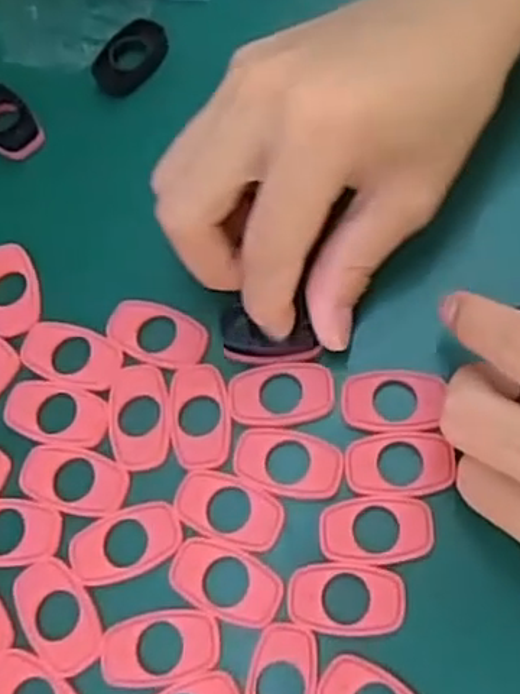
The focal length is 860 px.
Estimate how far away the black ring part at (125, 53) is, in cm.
32.2
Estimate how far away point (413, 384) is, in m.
0.26
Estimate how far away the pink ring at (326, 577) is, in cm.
23.6
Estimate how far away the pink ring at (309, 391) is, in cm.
26.2
